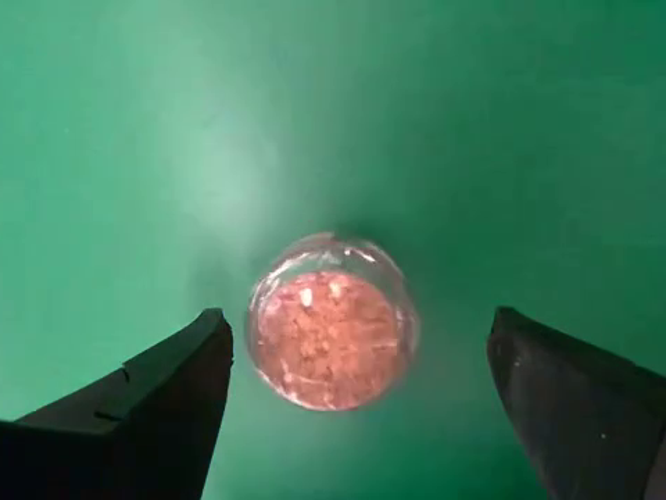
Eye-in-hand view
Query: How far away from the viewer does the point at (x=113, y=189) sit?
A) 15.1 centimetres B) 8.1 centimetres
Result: A)
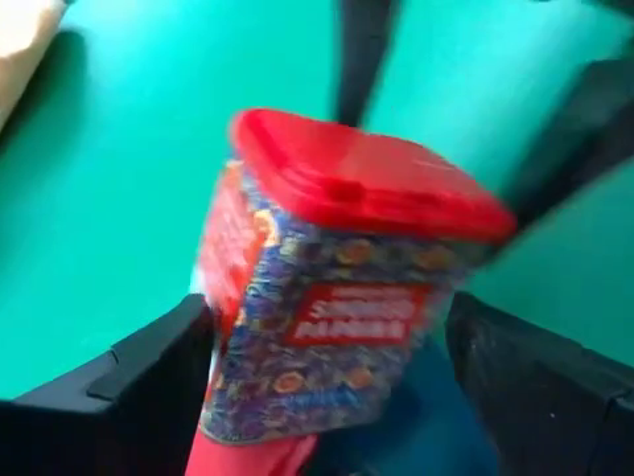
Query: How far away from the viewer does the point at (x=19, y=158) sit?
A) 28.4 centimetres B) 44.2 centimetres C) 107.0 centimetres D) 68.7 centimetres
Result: A)
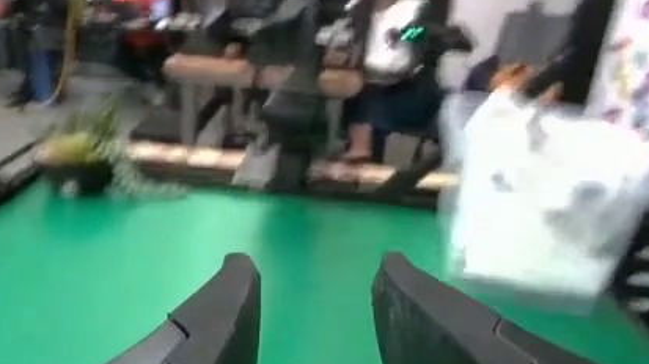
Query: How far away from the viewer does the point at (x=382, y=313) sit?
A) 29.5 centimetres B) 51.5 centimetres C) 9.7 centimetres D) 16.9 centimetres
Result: C)
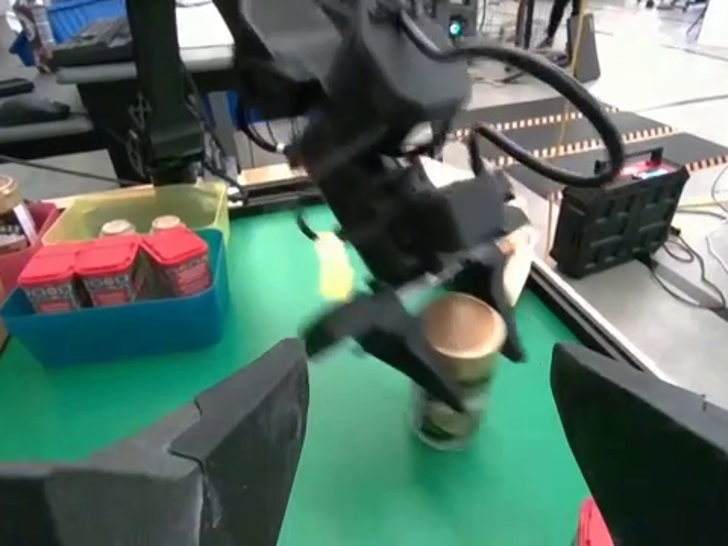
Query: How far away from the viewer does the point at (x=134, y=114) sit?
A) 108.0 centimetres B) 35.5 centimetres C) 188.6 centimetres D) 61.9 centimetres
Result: D)
